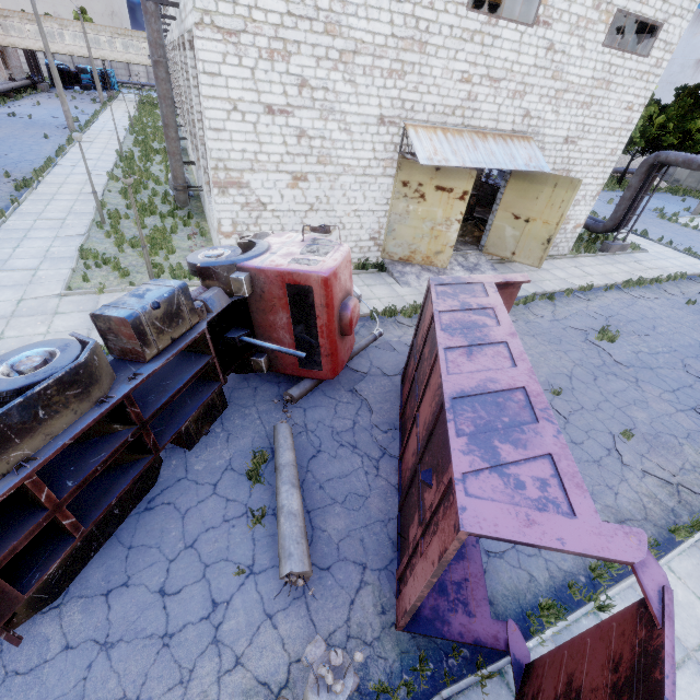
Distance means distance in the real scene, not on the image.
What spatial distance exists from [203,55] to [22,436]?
10.0m

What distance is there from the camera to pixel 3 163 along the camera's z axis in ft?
67.8

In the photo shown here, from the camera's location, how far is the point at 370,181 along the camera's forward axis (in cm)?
1286

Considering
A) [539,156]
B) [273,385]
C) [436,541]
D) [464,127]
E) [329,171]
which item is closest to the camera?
[436,541]

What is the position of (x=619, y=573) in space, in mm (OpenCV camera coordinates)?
(4778, 3964, 6203)

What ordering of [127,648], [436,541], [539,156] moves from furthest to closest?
[539,156] > [127,648] > [436,541]

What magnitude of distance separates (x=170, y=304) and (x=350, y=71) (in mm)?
9389

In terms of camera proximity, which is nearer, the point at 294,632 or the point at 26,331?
the point at 294,632

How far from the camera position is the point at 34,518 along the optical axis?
4320 millimetres

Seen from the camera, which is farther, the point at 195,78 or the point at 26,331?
the point at 195,78

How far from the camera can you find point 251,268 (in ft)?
24.1

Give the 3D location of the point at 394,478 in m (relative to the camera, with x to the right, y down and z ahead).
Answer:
(0.91, 2.63, 7.18)

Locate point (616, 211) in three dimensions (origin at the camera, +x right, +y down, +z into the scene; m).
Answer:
(15.10, -7.84, 19.84)

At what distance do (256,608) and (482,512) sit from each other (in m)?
3.92

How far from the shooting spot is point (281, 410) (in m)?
8.24

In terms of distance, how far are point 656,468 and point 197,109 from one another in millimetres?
17893

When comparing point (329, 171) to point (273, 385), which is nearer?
point (273, 385)

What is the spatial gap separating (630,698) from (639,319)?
50.8ft

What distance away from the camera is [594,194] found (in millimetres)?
17750

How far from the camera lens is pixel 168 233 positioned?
14719 mm

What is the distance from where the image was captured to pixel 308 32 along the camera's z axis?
31.7ft

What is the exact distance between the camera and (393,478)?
7.17 meters

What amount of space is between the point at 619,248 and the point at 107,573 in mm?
26625
